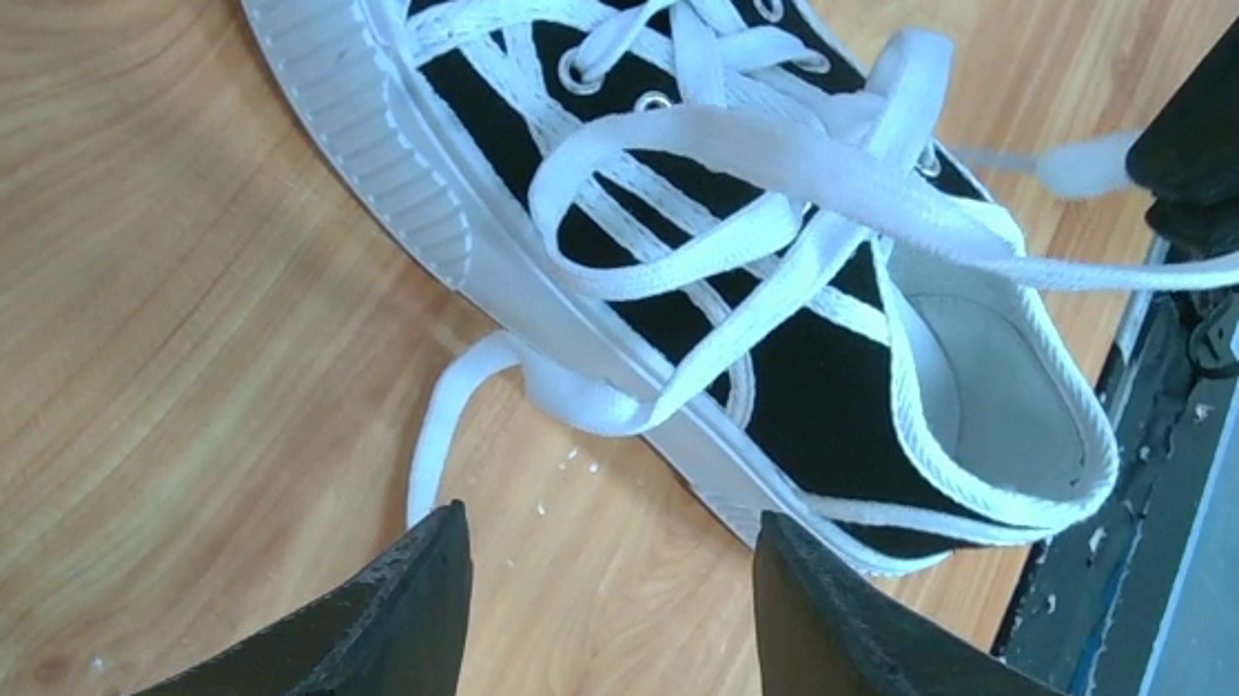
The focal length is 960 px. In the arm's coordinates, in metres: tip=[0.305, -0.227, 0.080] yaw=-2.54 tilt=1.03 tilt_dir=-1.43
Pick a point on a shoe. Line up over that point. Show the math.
Shoe: at (592, 111)
Going straight down, the gripper lands at: (406, 486)
Offset right in the picture: about 0.013 m
Offset up in the picture: about 0.072 m
Picture right, in the arm's axes = (cos(yaw), sin(yaw)) = (cos(-2.54), sin(-2.54)) = (-0.824, -0.566)
Picture up, in the arm's axes = (-sin(yaw), cos(yaw)) = (0.566, -0.824)
Move = offset right * picture right + offset up * picture up = 0.013 * (-0.824, -0.566) + 0.072 * (0.566, -0.824) = (0.030, -0.067) m
New position = tip + move = (0.305, -0.227) + (0.030, -0.067) = (0.335, -0.294) m
Distance to move = sqrt(0.030^2 + (-0.067)^2) = 0.073 m
Lined up before the move (within 0.02 m)? 0.073 >= 0.02, so no
